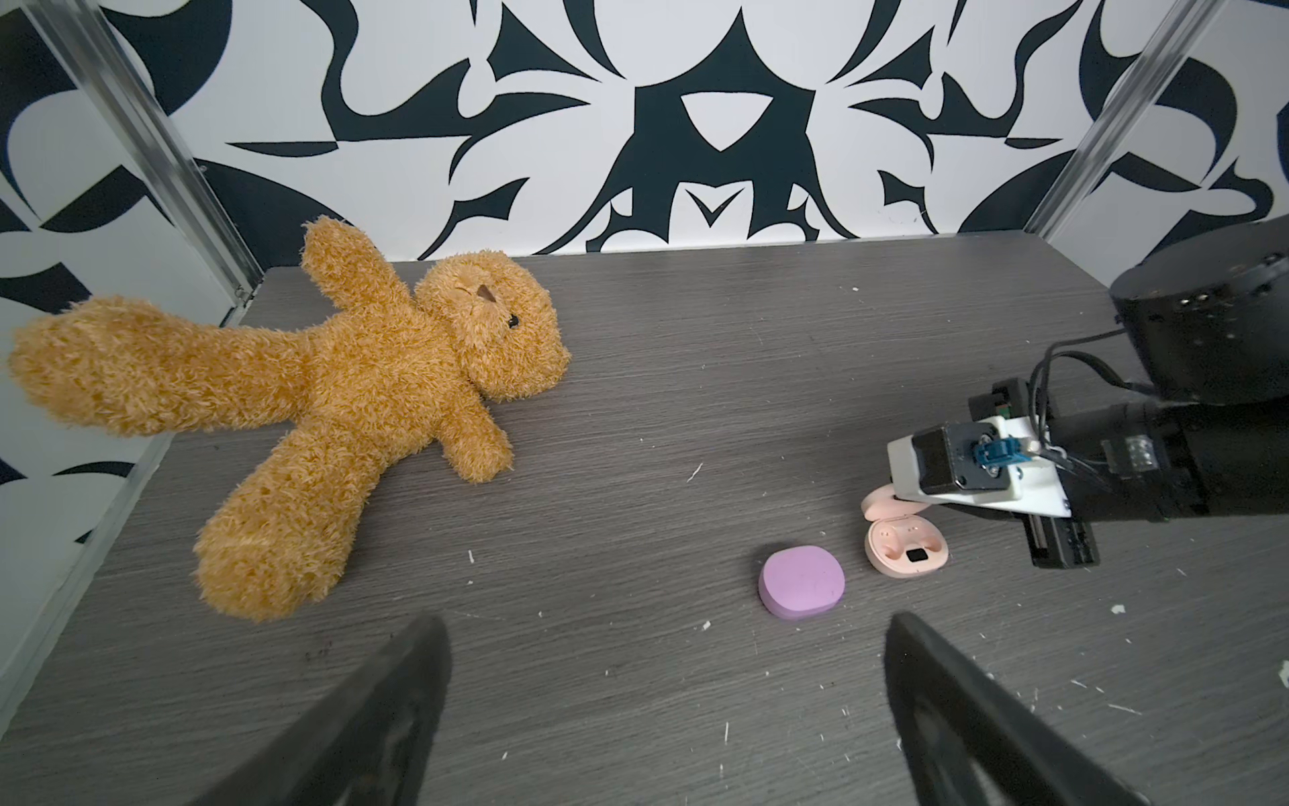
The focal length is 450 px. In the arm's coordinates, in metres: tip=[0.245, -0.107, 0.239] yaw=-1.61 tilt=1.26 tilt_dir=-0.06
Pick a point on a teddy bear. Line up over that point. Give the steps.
Teddy bear: at (383, 381)
Going straight down, the gripper lands at: (628, 788)
Offset right in the image ≈ -0.195 m
Offset up in the image ≈ 0.213 m
Image right, in the arm's axes = (cos(yaw), sin(yaw)) = (cos(-1.61), sin(-1.61)) = (-0.039, -0.999)
Image up, in the arm's axes = (-sin(yaw), cos(yaw)) = (0.999, -0.039)
Move = offset right × image right + offset up × image up = -0.195 × (-0.039, -0.999) + 0.213 × (0.999, -0.039) = (0.220, 0.186) m
Goal = tip + move = (0.245, -0.107) + (0.220, 0.186) = (0.465, 0.079) m
Length of the move = √(0.220² + 0.186²) = 0.288 m
Already lined up (within 0.02 m)? 0.288 ≥ 0.02, so no
